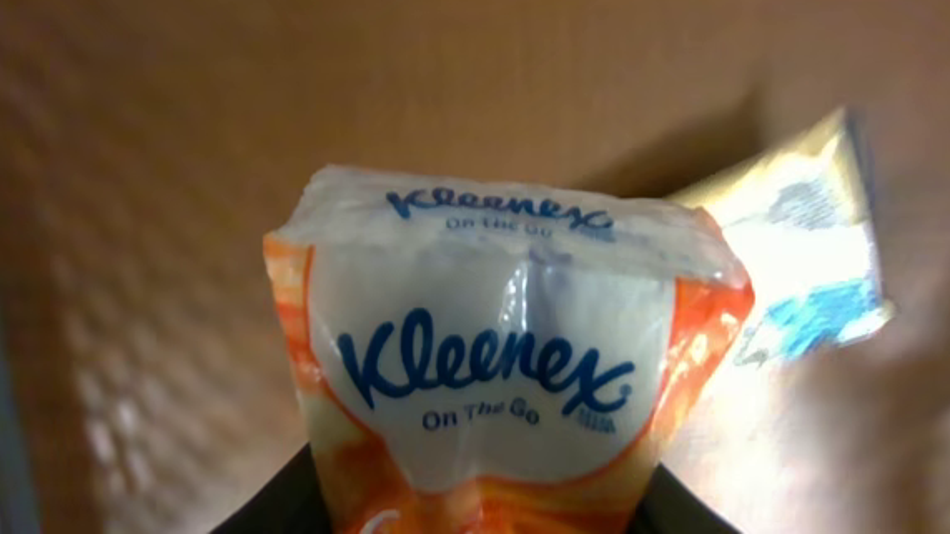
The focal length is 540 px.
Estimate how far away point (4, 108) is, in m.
0.312
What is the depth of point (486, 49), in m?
0.328
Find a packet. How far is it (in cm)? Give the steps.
Location: (784, 202)
Edge pixels: (759, 157), (832, 345)
Span in the image = √((832 - 759)² + (345 - 157)²) = 202 px
Physical span ≈ 12.8 cm
Depth = focal length × physical span / span in the image = 540 × 12.8 / 202 = 34.2 cm
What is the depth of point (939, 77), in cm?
35.5
